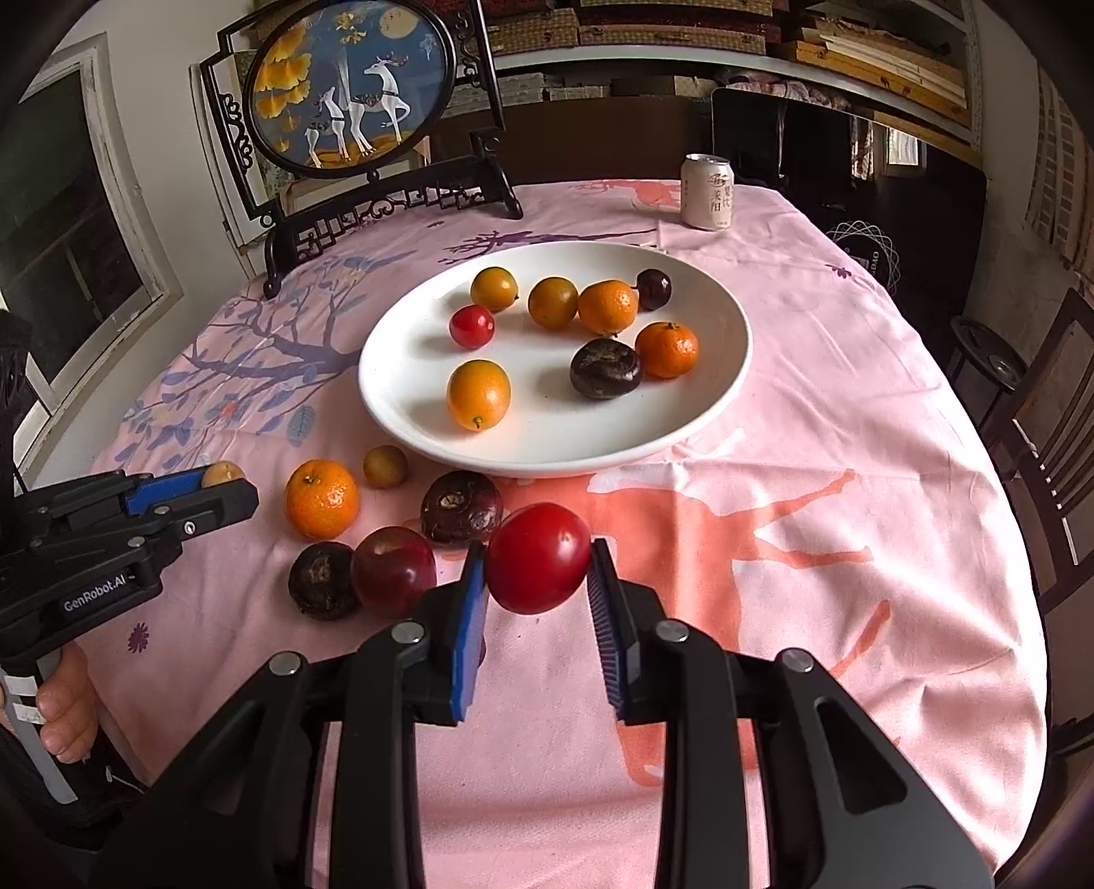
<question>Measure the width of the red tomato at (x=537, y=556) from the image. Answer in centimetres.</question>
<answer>About 2.8cm across.</answer>
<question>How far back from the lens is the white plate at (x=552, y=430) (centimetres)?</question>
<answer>I'd say 23.3cm.</answer>
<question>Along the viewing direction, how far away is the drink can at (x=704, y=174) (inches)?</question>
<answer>15.0in from the camera.</answer>
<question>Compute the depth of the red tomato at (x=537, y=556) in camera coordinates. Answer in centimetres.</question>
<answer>It's 10.5cm away.</answer>
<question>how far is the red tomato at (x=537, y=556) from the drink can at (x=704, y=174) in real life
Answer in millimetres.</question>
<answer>474mm or so.</answer>
